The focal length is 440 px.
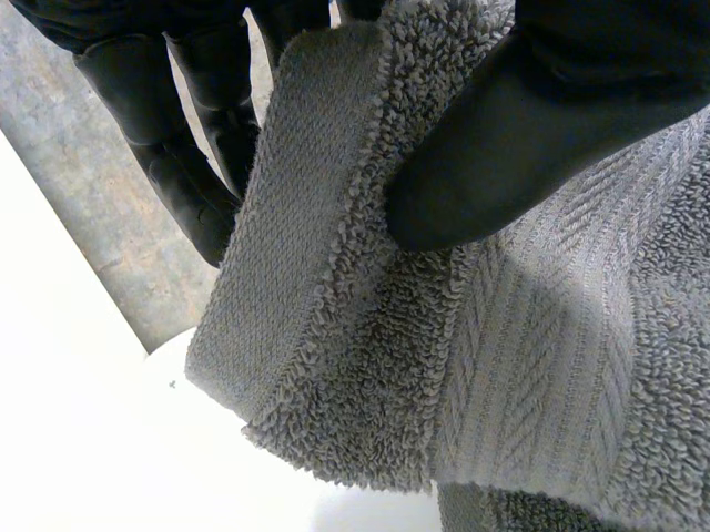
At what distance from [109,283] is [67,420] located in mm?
241

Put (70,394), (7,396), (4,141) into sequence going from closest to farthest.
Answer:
1. (7,396)
2. (70,394)
3. (4,141)

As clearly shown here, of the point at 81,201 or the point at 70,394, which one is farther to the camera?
the point at 81,201

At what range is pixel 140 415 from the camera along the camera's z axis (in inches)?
17.54

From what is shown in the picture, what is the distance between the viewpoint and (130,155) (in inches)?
23.06

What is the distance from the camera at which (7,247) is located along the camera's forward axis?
464 mm

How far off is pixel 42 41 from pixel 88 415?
458 mm

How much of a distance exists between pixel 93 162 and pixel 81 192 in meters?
0.045

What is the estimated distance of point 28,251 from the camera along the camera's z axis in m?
0.491

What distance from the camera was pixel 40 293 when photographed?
48.1 cm

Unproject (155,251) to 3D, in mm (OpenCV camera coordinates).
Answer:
(-287, -27, 622)

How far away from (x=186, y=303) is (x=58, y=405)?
0.238m

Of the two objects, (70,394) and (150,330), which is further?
(150,330)

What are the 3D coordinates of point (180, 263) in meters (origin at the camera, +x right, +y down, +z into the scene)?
(-0.256, -0.009, 0.632)

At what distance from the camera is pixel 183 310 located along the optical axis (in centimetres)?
65.0

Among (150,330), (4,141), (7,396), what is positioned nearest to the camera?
(7,396)

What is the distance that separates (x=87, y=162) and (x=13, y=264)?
0.594 ft

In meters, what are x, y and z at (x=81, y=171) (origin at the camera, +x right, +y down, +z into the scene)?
(-0.369, -0.133, 0.581)

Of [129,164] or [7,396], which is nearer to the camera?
[7,396]

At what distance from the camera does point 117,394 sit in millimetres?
523

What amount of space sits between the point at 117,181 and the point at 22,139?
0.395 feet

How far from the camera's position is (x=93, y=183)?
0.587m

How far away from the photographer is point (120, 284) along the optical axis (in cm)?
62.6
